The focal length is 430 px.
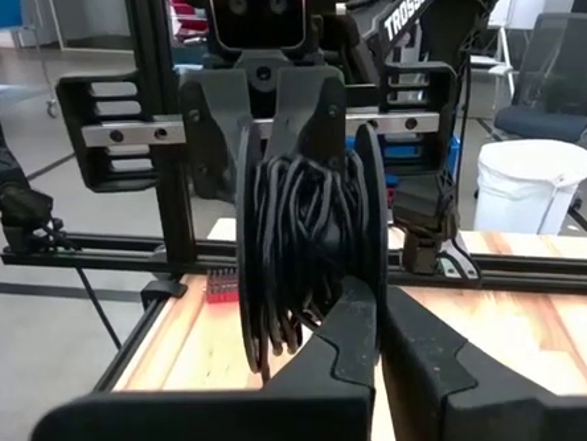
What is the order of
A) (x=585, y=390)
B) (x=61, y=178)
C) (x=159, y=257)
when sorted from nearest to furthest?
(x=585, y=390) → (x=159, y=257) → (x=61, y=178)

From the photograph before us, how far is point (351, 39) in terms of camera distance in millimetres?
276

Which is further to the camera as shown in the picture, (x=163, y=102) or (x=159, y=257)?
(x=159, y=257)

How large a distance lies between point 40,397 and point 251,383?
1267 mm

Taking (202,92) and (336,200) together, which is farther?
(202,92)

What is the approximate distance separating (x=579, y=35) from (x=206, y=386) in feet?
9.750

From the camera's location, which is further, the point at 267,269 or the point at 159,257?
the point at 159,257

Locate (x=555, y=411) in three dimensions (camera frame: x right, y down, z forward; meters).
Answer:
(0.022, 0.016, 0.033)

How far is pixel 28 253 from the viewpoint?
68.6cm

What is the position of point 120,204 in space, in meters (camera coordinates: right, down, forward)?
(-1.001, -0.092, 2.607)

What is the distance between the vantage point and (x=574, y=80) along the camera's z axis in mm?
2474

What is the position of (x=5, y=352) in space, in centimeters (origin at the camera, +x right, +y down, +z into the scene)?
(-101.3, 46.9, 160.1)

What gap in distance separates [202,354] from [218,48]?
0.403 m

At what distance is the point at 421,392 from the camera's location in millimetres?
66

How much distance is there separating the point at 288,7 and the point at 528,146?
1805 millimetres

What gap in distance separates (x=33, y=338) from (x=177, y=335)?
4.638 feet

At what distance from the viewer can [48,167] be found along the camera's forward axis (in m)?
3.115

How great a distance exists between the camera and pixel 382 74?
0.199 meters

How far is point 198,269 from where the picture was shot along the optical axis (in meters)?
0.656

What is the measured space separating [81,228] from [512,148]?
7.093ft

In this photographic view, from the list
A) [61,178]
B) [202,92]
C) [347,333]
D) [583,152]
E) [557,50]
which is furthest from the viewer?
[61,178]

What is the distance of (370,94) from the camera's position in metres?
0.197

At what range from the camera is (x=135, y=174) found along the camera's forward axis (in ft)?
0.691
